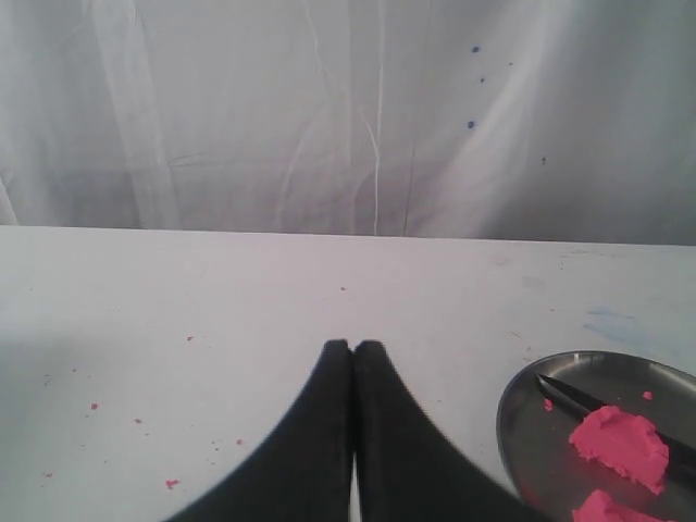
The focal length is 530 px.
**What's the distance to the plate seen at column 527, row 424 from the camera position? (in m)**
0.485

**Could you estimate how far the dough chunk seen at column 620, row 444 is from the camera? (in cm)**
43.5

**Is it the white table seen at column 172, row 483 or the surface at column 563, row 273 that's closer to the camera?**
white table seen at column 172, row 483

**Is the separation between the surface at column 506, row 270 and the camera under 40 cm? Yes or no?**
no

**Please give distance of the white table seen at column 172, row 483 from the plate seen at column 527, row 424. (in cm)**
30.7

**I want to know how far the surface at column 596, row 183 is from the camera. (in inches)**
32.8

